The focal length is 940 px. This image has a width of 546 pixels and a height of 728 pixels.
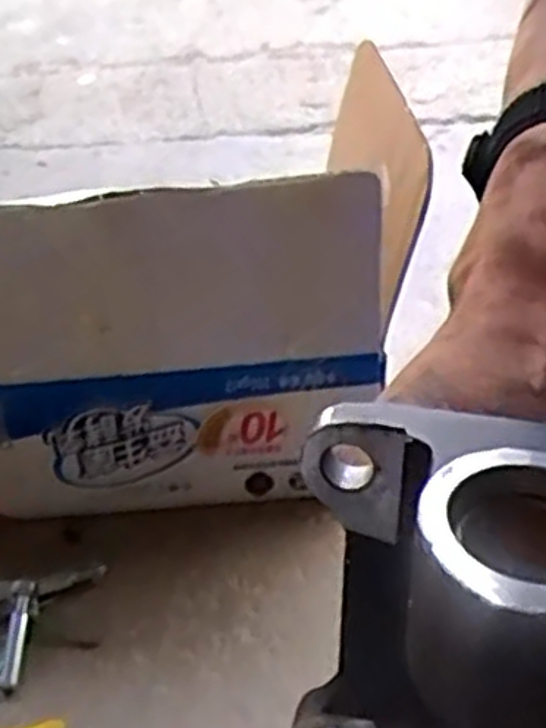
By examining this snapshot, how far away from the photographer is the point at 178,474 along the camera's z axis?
0.58 metres

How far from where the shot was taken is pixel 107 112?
107.1 cm

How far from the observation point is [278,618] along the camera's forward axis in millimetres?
529

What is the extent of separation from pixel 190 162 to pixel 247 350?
1.653 ft

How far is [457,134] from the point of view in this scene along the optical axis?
40.00 inches

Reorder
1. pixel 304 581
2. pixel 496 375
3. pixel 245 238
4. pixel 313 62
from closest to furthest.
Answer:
pixel 496 375
pixel 245 238
pixel 304 581
pixel 313 62

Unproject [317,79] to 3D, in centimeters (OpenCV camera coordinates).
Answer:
(5.3, -33.9, 112.2)

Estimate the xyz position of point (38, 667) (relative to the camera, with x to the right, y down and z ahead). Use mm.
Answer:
(-128, 165, 506)

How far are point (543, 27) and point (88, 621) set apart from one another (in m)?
0.38

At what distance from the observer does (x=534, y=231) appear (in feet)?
0.99

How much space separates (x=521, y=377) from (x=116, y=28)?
4.026 ft

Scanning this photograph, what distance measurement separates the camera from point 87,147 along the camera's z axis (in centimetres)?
101.5

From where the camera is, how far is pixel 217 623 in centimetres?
52.8

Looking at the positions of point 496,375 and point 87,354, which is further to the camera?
point 87,354

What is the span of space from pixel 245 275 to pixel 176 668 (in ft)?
0.70

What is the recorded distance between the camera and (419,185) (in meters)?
0.49

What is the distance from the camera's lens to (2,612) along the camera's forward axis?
525mm

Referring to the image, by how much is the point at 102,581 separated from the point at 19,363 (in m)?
0.14

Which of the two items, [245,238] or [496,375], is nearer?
[496,375]

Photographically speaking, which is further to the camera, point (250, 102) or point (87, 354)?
point (250, 102)

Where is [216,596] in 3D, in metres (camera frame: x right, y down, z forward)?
(-0.033, 0.134, 0.542)

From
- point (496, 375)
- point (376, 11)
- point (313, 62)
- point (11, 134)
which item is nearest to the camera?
point (496, 375)

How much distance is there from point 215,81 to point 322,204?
2.338 feet
